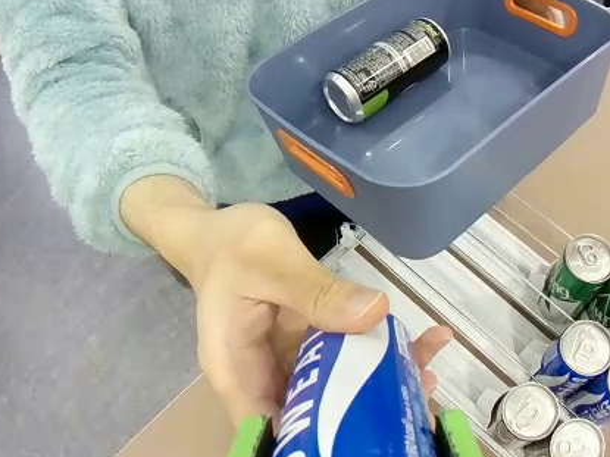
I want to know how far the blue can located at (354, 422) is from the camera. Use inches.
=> 4.8 in
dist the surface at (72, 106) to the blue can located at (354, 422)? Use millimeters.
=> 327 mm
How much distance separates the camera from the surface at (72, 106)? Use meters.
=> 0.356 m
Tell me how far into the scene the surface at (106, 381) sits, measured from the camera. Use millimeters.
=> 1580 mm
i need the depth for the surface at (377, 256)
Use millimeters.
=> 640 mm
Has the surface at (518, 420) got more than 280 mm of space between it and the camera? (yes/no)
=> yes
